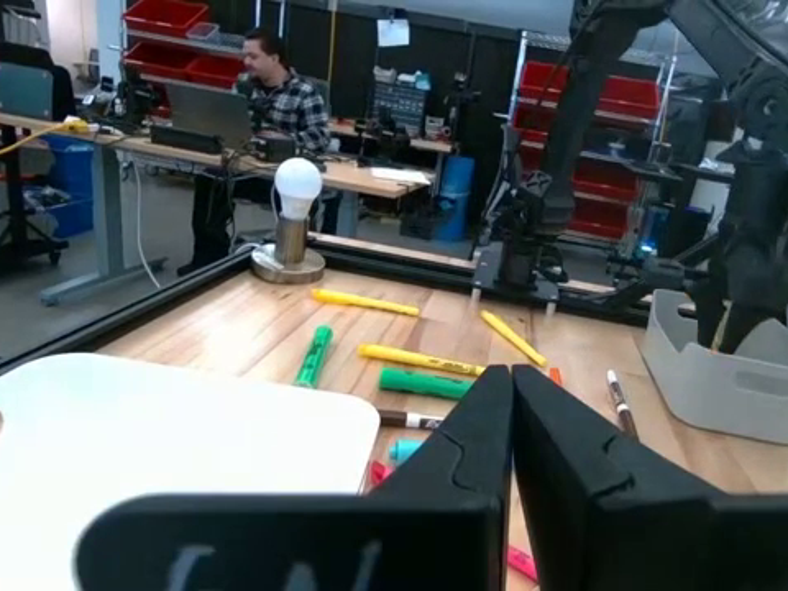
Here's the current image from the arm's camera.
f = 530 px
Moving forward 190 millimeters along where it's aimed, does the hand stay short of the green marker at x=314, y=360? yes
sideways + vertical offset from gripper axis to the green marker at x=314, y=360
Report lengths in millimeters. Go 152 millimeters left and 165 millimeters down.
